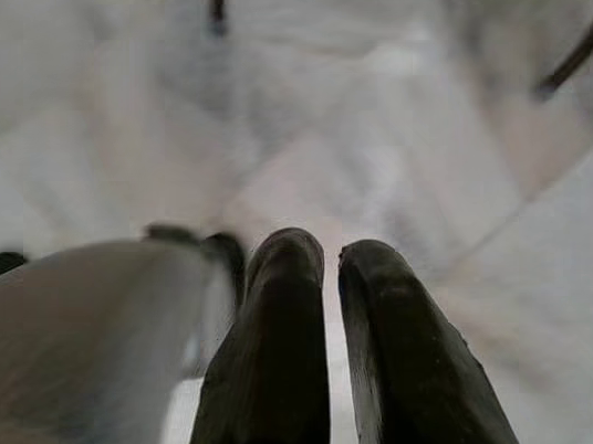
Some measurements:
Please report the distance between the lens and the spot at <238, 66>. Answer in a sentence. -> I'd estimate 612 millimetres.
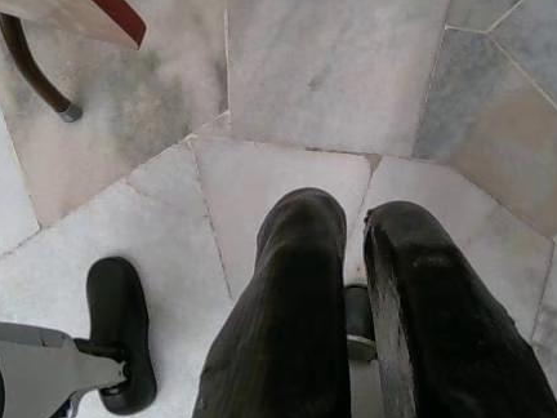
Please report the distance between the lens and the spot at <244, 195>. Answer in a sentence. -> I'd estimate 665 millimetres.
